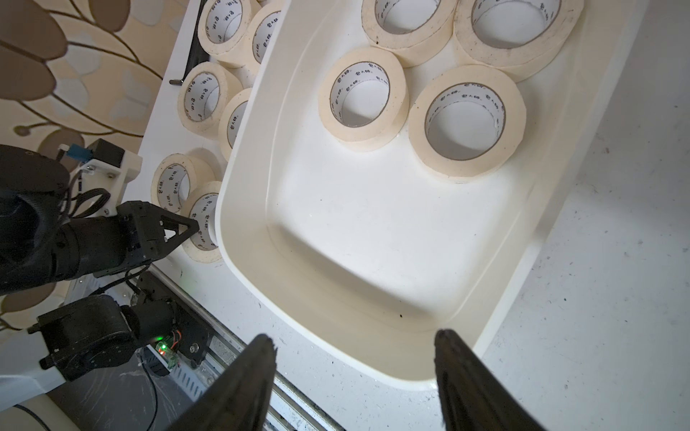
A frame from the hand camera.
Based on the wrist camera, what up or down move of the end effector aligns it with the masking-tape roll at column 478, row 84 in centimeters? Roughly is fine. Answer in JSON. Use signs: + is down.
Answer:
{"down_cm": -9}
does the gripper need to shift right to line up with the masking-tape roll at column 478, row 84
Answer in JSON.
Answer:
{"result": true}
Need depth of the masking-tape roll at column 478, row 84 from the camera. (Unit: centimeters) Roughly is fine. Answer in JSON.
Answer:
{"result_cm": 26}
